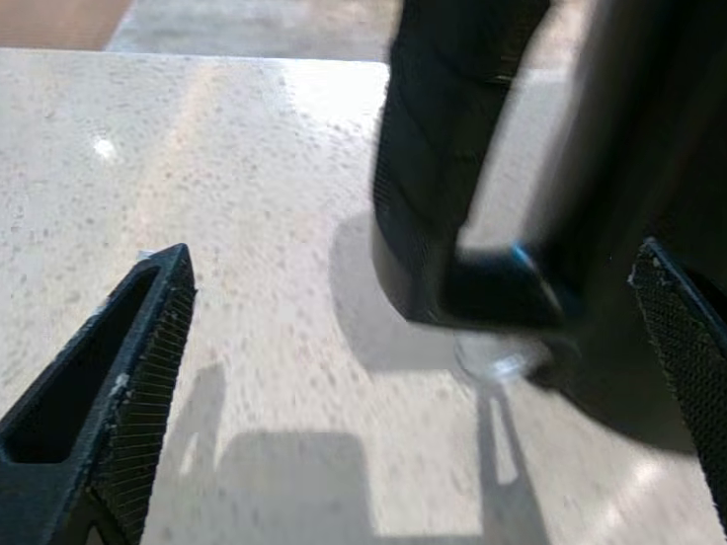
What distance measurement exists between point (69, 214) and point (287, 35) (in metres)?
1.756

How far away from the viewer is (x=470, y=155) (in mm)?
130

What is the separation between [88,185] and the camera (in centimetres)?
31.8

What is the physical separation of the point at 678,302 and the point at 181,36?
6.780 feet

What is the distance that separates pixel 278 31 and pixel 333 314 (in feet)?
6.056

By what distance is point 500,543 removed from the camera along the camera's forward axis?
21.3cm

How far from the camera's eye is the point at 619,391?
0.211 metres

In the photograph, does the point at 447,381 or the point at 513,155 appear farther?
the point at 513,155

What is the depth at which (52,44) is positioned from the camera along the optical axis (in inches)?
76.86

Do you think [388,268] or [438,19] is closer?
[438,19]

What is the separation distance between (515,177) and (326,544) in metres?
0.189

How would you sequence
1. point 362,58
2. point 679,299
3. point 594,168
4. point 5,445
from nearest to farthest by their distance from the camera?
point 5,445
point 679,299
point 594,168
point 362,58

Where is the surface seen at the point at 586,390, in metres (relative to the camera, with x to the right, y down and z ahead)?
(0.078, 0.041, 0.222)

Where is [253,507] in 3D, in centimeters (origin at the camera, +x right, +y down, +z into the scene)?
(-3.9, 8.3, 22.1)

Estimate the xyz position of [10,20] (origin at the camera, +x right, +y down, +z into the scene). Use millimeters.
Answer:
(-1132, -808, 2048)

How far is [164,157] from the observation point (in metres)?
0.328

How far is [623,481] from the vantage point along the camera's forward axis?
224 mm

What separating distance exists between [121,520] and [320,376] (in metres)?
0.168

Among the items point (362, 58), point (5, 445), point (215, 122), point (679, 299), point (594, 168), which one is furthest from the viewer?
point (362, 58)

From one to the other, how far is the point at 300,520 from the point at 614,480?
0.367 ft

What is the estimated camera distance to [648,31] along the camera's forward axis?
132mm

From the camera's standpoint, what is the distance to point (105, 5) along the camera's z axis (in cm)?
207.9

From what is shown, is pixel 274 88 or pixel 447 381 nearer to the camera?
pixel 447 381
